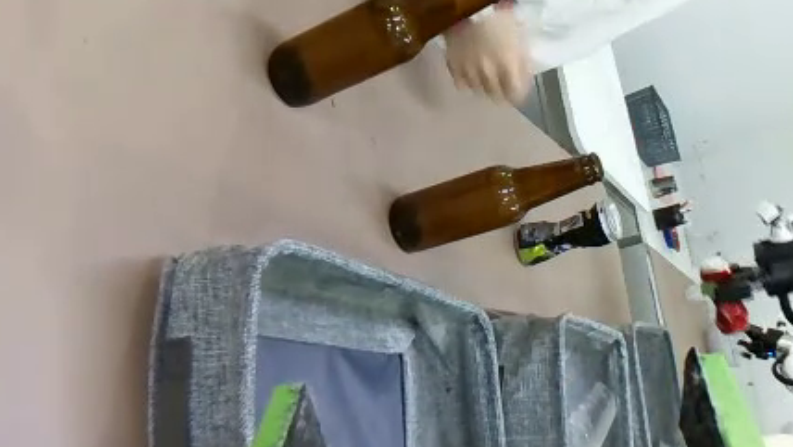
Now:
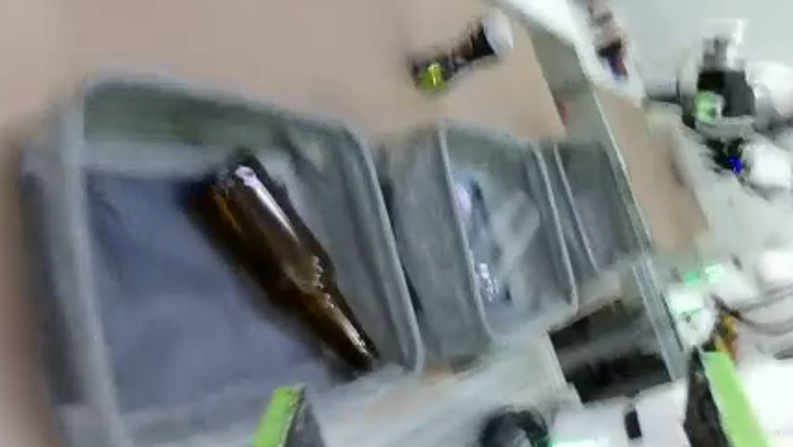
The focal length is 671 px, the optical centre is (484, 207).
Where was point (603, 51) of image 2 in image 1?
[659, 217]
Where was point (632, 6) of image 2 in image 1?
[694, 173]
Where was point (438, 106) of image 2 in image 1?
[538, 285]
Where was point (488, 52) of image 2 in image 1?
[601, 244]
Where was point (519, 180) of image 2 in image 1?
[600, 369]
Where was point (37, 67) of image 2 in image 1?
[185, 195]
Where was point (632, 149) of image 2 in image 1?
[675, 324]
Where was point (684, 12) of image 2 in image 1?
[738, 188]
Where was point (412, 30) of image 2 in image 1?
hidden
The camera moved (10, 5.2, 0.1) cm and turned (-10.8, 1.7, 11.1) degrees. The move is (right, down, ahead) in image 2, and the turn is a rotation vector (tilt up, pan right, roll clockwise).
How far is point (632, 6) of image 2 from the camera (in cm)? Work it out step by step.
Same point in image 1: (694, 173)
Lens distortion: too large to triangulate
Depth by eye ≈ 379.3 cm
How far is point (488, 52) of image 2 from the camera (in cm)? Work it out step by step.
Same point in image 1: (601, 244)
Lens distortion: small
Without the rotation = (601, 244) rotated by (10.8, -1.7, -11.1) degrees = (574, 96)
Disparity in x = 574 − 488 = 86 px
Pixels from centre = 574 − 484 = 90 px
Depth = (focal length × move right − pixels from centre × move ahead) / disparity = (671 × 10 − 90 × 0.1) / 86 = (6710 − 9) / 86 = 6701 / 86 = 77.9 cm
